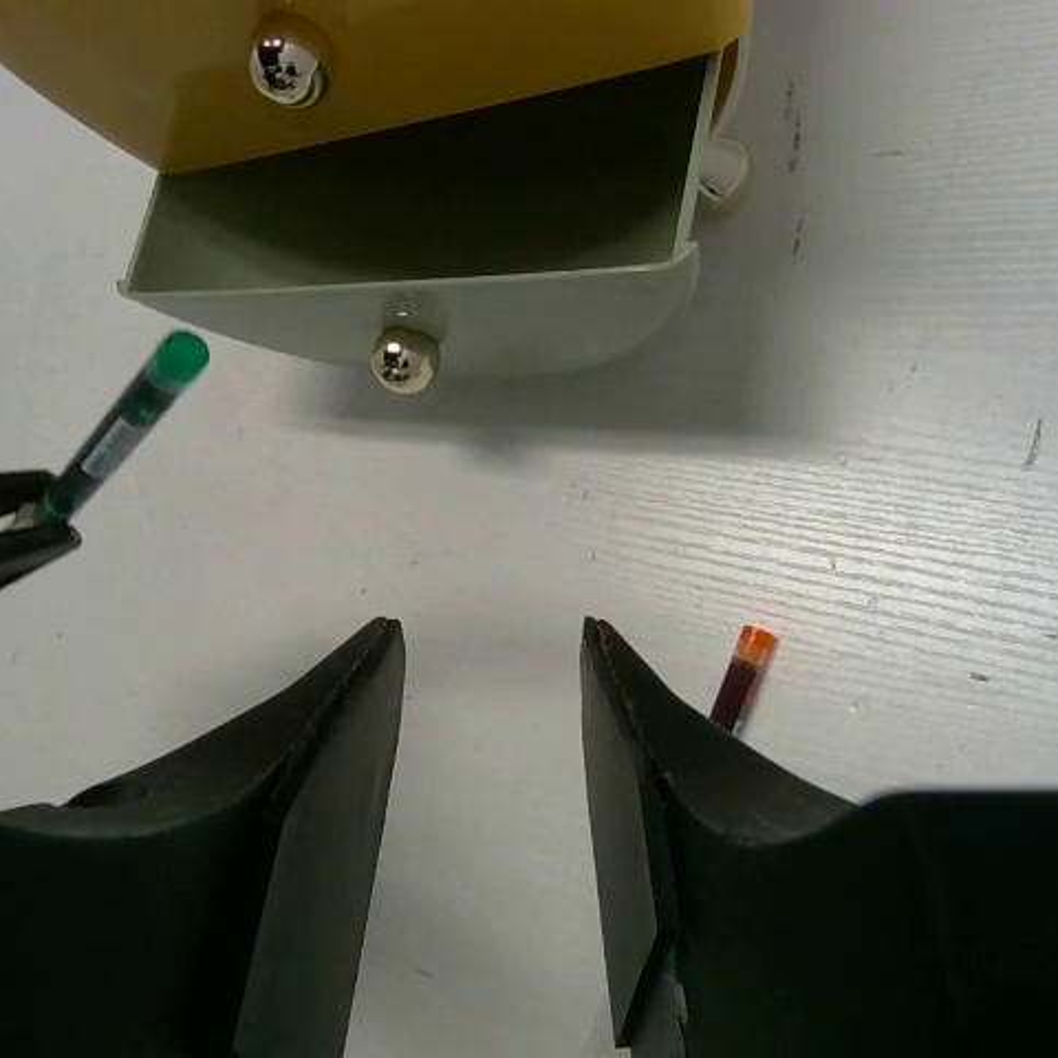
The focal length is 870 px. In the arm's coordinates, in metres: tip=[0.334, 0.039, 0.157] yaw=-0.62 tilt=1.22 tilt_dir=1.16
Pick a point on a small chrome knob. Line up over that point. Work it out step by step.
Small chrome knob: pixel (406, 353)
Where the gripper would land: (729, 707)
Offset right in the image ≈ -0.081 m
Offset up in the image ≈ 0.112 m
Image right, in the arm's axes = (cos(yaw), sin(yaw)) = (cos(-0.62), sin(-0.62)) = (0.814, -0.581)
Image up, in the arm's axes = (-sin(yaw), cos(yaw)) = (0.581, 0.814)
Move = offset right * image right + offset up * image up = -0.081 * (0.814, -0.581) + 0.112 * (0.581, 0.814) = (-0.001, 0.138) m
Target = tip + move = (0.334, 0.039) + (-0.001, 0.138) = (0.333, 0.177) m
Length of the move = sqrt((-0.001)^2 + 0.138^2) = 0.138 m
Lined up before the move (within 0.02 m)? 0.138 >= 0.02, so no
